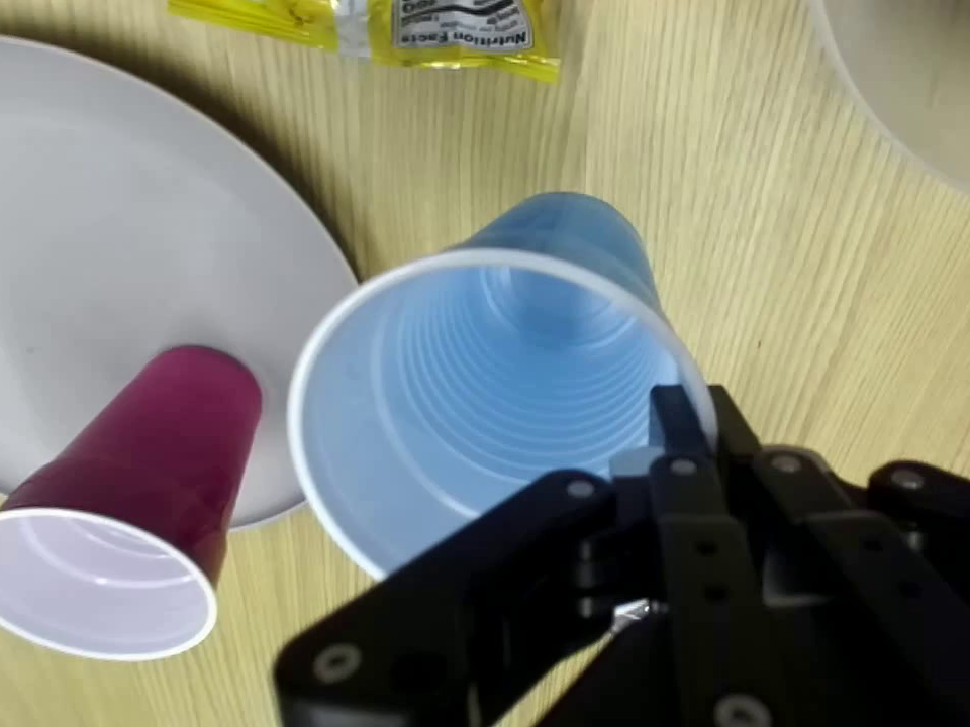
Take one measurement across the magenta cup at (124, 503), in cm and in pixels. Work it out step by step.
Real size ≈ 8.8 cm
Edges: (70, 443), (217, 605)
Apparent size = √((217 - 70)² + (605 - 443)²) = 219 px
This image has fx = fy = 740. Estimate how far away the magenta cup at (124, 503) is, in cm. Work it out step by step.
Depth = focal length · real size / apparent size = 740 · 8.8 / 219 = 29.7 cm
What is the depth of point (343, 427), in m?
0.17
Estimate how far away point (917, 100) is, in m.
0.24
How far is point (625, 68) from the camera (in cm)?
28.7
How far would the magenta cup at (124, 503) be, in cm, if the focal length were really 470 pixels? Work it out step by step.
Depth = focal length · real size / apparent size = 470 · 8.8 / 219 = 18.9 cm
